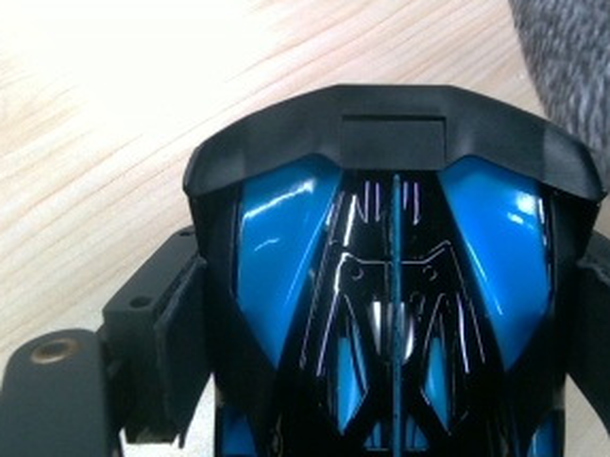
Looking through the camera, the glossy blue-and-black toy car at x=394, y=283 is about 7.2 cm away.
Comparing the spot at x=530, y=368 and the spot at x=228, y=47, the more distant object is the spot at x=228, y=47.
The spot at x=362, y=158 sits 7.2 cm from the camera.
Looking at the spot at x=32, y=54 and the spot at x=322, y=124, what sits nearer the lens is the spot at x=322, y=124.
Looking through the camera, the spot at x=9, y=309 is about 16.9 cm away.
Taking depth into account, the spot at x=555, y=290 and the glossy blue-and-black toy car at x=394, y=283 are 2.6 cm apart.
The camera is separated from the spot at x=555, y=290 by 7.1 cm.
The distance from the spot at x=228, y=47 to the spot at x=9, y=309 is 14.8 cm.
